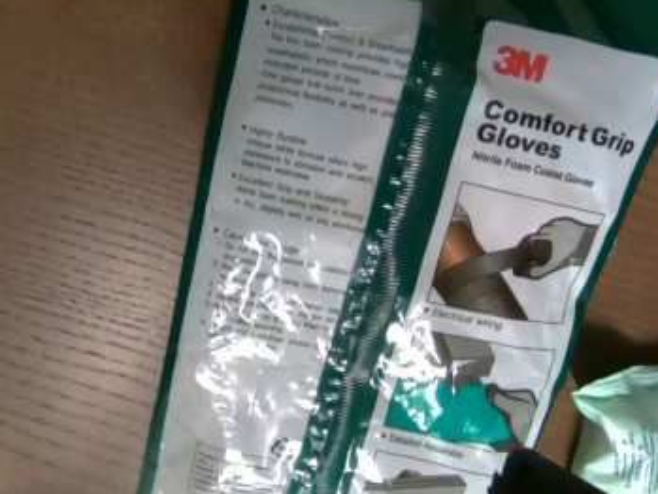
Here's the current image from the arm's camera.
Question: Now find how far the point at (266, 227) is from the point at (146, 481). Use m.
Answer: 0.107 meters.

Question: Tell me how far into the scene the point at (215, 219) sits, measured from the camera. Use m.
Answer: 0.193 meters.

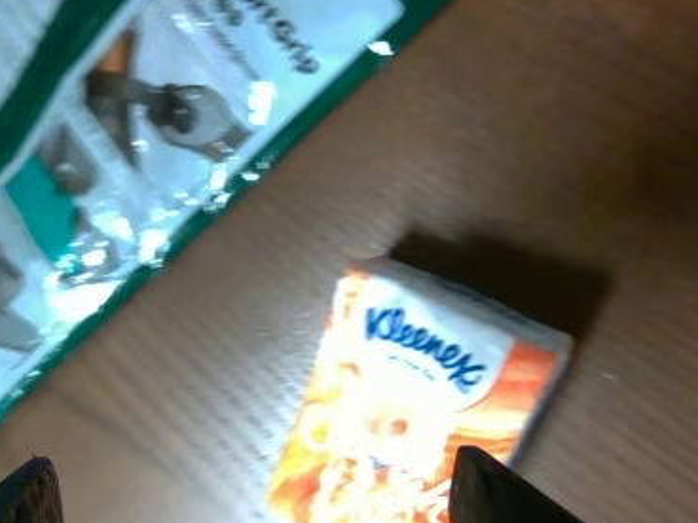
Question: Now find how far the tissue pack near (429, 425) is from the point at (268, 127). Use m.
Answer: 0.089 meters.

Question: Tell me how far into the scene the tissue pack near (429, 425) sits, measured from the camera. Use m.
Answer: 0.142 meters.

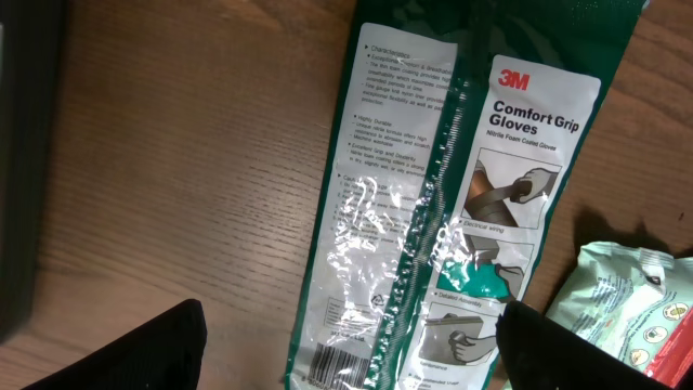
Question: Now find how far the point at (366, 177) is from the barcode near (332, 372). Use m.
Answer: 0.132 meters.

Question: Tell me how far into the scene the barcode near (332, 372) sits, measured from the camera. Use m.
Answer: 0.230 meters.

